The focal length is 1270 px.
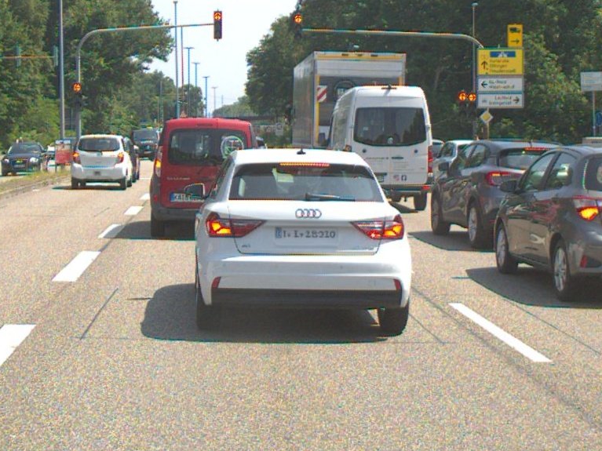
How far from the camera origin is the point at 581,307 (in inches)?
477

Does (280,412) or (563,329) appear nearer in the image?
(280,412)

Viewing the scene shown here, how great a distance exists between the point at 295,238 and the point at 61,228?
11.9 m

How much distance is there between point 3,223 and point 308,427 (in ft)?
52.4

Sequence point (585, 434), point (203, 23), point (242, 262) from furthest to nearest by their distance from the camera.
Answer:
point (203, 23) → point (242, 262) → point (585, 434)

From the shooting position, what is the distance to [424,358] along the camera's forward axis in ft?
29.8

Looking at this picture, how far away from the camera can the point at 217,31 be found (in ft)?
176

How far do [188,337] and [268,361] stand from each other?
122 centimetres

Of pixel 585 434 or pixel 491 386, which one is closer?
pixel 585 434

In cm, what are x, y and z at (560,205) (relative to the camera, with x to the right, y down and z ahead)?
(258, -20, 1283)

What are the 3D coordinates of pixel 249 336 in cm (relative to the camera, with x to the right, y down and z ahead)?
(-41, 81, 991)

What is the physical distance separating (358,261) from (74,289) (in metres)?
4.05

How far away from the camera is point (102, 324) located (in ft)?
34.0

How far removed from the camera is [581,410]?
7399 millimetres

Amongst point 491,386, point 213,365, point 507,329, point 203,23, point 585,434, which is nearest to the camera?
point 585,434

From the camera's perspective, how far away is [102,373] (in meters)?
8.21

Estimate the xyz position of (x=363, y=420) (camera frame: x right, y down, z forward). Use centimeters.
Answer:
(35, 103, 716)

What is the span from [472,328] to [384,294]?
1.07m

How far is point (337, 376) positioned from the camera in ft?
27.4

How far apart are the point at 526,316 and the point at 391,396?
12.8ft

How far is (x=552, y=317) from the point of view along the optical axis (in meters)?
11.4

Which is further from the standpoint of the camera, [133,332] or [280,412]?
[133,332]

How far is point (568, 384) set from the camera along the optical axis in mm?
8143
